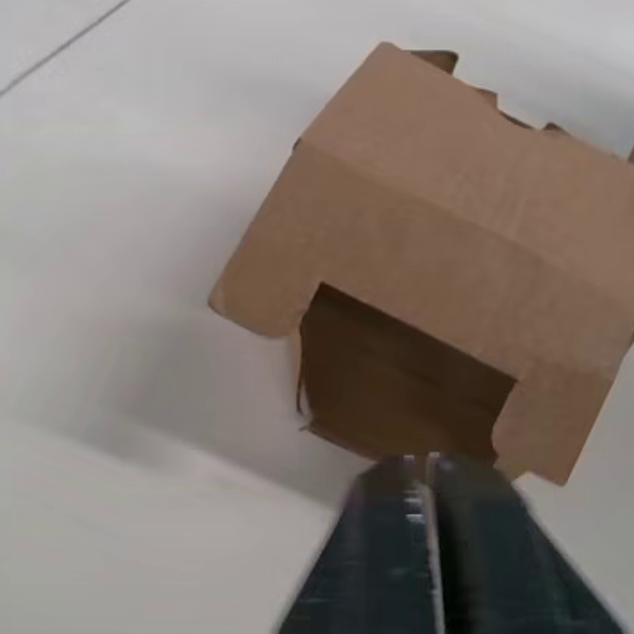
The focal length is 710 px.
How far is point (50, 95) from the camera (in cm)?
27.7
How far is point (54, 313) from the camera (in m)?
0.214
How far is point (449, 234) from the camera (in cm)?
17.8
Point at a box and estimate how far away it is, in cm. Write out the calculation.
Pixel: (450, 256)
Edges: (273, 187), (620, 360)
Size in pixels = sqrt((620 - 273)^2 + (360 - 187)^2) = 388 px
Physical size ≈ 9.6 cm
Depth = focal length * physical size / size in pixels = 710 * 9.6 / 388 = 17.6 cm
